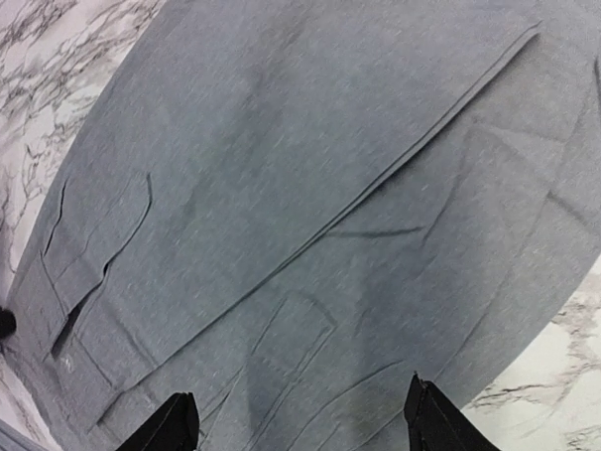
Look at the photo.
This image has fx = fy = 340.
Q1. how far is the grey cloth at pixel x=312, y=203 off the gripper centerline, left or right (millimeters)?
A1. 9 right

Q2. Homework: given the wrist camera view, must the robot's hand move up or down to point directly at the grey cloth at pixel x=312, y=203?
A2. up

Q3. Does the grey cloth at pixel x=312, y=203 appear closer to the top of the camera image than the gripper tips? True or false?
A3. true

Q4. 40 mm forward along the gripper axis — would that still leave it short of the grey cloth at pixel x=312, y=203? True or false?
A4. true

